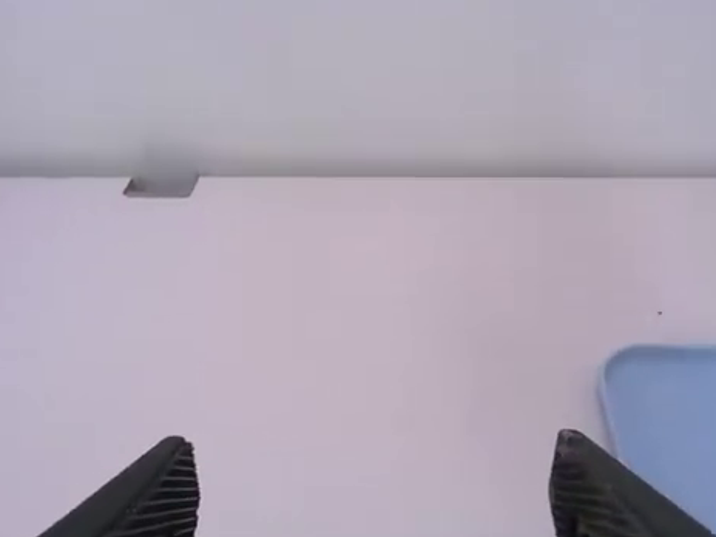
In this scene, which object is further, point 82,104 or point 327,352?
point 82,104

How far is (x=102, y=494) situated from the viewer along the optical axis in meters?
0.074

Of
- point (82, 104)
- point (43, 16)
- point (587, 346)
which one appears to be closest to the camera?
point (587, 346)

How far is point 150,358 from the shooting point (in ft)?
1.367

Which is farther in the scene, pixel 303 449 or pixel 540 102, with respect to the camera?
pixel 540 102

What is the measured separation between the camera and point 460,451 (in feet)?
1.170

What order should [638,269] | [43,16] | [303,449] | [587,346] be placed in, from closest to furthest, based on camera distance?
[303,449] → [587,346] → [638,269] → [43,16]

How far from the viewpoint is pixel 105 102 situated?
546mm

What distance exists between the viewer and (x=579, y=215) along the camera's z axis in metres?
0.503

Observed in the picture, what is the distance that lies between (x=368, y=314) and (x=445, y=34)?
0.234 metres

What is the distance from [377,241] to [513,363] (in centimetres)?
15.2

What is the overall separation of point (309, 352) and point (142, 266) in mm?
166

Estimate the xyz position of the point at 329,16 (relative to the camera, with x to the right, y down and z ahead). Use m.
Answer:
(-0.023, -0.202, 0.476)

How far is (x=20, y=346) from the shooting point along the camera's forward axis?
42.9 cm

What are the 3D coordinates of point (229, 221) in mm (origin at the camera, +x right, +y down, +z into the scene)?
(-110, -41, 520)

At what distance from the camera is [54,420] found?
1.261 ft

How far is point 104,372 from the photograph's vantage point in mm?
410

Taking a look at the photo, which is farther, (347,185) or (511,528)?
(347,185)

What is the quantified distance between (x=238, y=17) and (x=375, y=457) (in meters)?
0.354

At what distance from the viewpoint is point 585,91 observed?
0.504 metres

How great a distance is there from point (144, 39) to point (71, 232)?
0.175m

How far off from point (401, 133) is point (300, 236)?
13.8cm

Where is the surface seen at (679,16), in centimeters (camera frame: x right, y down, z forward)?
(24.9, -19.5, 45.2)
